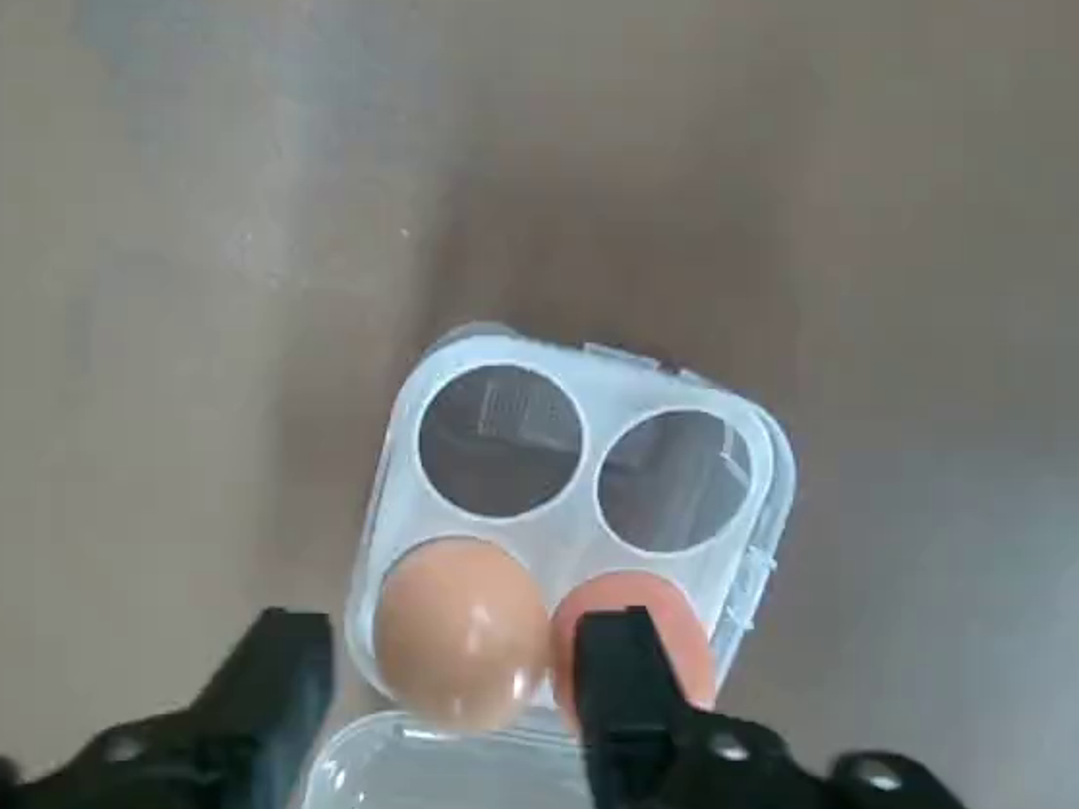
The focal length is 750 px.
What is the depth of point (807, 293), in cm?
21.0
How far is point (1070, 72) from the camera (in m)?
0.201
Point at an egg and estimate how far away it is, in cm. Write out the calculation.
Pixel: (463, 620)
Endpoints: (461, 537), (461, 730)
Size in the image = 730 - 537 = 193 px
Physical size ≈ 4.4 cm
Depth = focal length · physical size / size in the image = 750 · 4.4 / 193 = 17.1 cm
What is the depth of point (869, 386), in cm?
21.8
